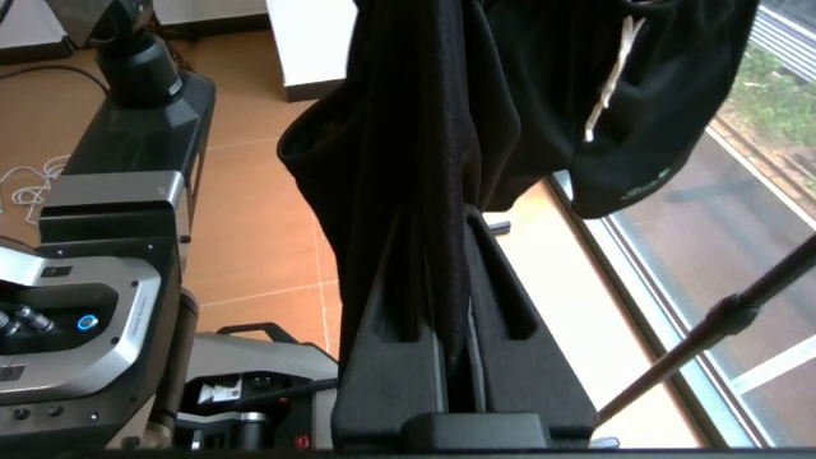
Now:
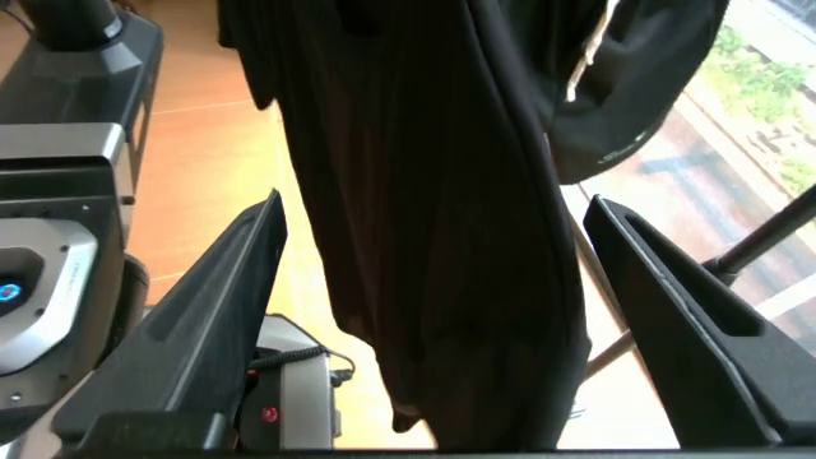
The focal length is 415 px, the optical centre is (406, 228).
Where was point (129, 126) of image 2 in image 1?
[188, 173]
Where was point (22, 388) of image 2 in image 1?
[99, 408]
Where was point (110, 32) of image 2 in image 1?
[172, 91]
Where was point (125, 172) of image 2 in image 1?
[184, 214]
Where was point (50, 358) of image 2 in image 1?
[123, 382]
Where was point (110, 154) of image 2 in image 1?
[172, 199]
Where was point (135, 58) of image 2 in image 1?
[193, 112]
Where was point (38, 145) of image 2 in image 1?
[113, 192]
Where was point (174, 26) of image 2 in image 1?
[215, 70]
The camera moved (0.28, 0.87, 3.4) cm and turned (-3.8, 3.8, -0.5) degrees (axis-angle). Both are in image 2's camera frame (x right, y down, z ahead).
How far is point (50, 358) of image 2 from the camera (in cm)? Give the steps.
Match in image 1: (123, 382)
Lens distortion: small
Corrected for the turn = (123, 382) rotated by (3.8, -3.8, 0.5) degrees = (87, 355)
Disparity in x = 87 − 50 = 37 px
Pixels from centre = 87 − 406 = -319 px
Depth = (focal length × move right − pixels from centre × move ahead) ÷ disparity = (415 × 0.28 − (-319) × 3.4) ÷ 37 = (116.2 − (-1084.6)) ÷ 37 = 1200.8 ÷ 37 = 32.5 cm
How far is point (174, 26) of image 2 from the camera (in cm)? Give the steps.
Match in image 1: (215, 70)
Lens distortion: small
Corrected for the turn = (215, 70) rotated by (3.8, -3.8, 0.5) degrees = (176, 30)
Disparity in y = 30 − 26 = 4 px, too small to triangulate
Depth ≈ 200.0 cm
